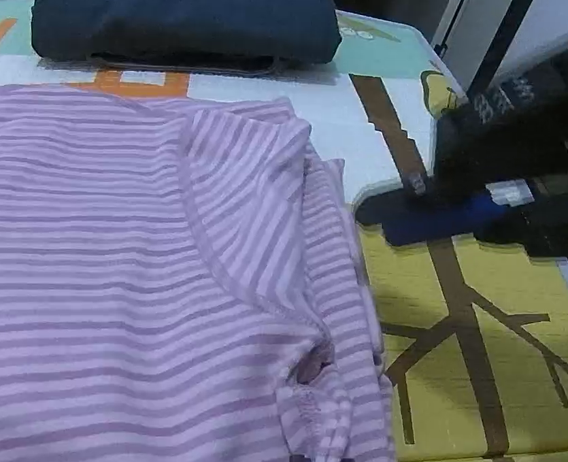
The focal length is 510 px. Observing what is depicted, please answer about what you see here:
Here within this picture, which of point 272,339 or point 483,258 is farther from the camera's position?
point 483,258

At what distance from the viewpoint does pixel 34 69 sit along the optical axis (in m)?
0.426

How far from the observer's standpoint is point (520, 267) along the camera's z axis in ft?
1.105

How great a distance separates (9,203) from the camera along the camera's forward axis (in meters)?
0.239

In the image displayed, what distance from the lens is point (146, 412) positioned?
0.538ft

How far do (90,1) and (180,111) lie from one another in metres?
0.186

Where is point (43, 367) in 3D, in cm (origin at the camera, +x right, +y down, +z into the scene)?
(-8.8, 4.5, 16.5)

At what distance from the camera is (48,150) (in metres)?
0.281

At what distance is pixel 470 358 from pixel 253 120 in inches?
8.04

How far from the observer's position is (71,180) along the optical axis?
26.8cm

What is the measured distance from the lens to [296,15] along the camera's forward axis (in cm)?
44.5

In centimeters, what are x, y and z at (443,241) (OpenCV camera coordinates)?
(10.6, 0.5, 33.0)

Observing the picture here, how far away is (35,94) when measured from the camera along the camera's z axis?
1.016ft

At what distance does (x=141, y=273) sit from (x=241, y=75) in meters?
0.277

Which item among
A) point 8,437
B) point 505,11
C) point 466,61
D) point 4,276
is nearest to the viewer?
point 8,437

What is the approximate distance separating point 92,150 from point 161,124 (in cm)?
5.1

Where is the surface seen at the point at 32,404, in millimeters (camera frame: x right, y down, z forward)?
(-87, 55, 152)

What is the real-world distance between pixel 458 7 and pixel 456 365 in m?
1.890

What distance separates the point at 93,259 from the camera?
0.743ft

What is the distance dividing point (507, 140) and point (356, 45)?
44.8 cm

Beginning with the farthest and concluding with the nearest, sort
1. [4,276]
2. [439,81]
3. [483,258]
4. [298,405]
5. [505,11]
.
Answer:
[505,11] > [439,81] > [483,258] > [4,276] > [298,405]

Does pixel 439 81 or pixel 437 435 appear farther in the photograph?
pixel 439 81

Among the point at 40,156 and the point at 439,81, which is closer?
the point at 40,156
